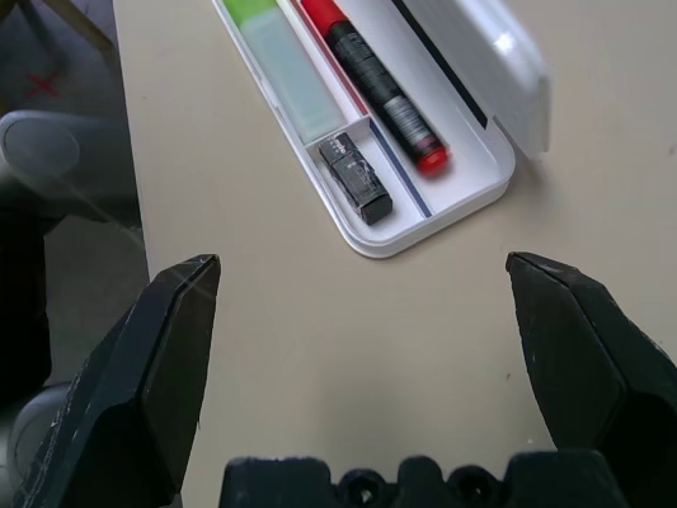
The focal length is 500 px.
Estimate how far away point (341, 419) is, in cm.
21.0
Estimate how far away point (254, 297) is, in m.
0.229
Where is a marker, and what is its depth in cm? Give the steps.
Position in the image: (352, 52)
Opposite edges: (360, 91), (387, 71)
Size in pixels = √((387 − 360)² + (91 − 71)²) = 34 px
Actual size ≈ 1.6 cm
Distance from the camera = focal length × actual size ÷ size in pixels = 500 × 1.6 ÷ 34 = 23.5 cm
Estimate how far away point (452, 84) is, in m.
0.251
